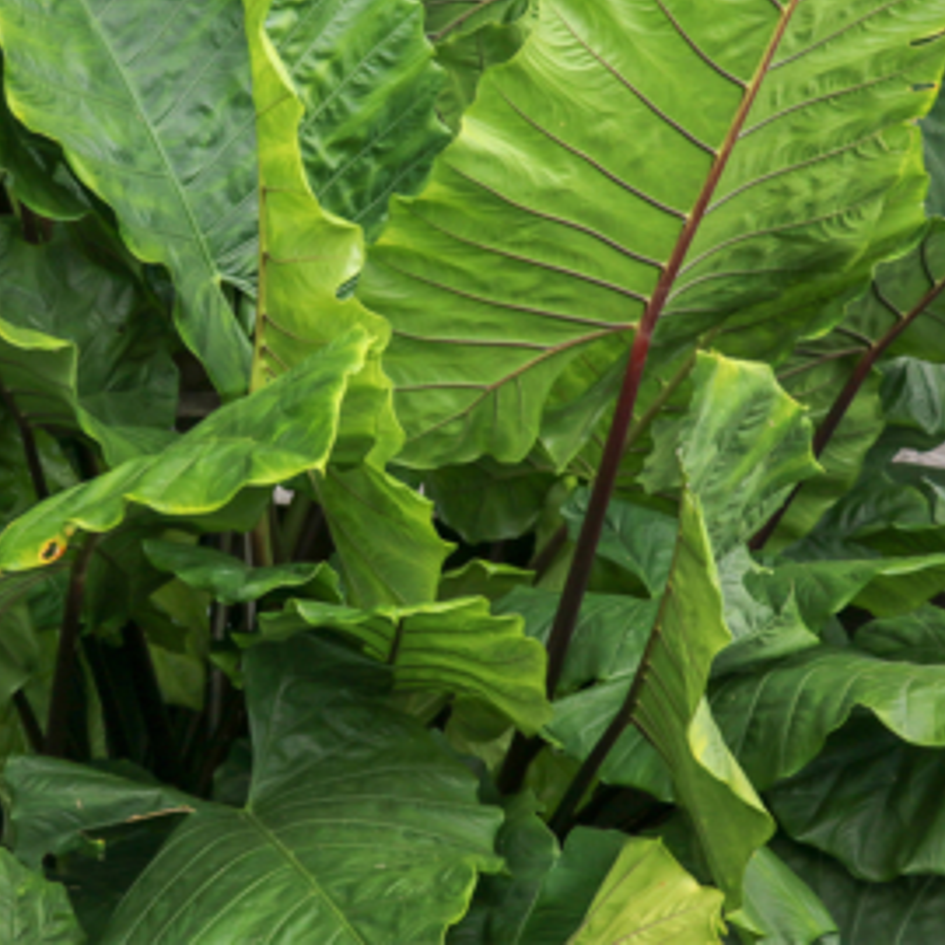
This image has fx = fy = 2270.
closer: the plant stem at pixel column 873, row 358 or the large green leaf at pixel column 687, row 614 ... the large green leaf
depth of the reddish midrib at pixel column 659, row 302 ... 1.93 m
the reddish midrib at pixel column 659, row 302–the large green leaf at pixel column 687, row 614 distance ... 0.30 m
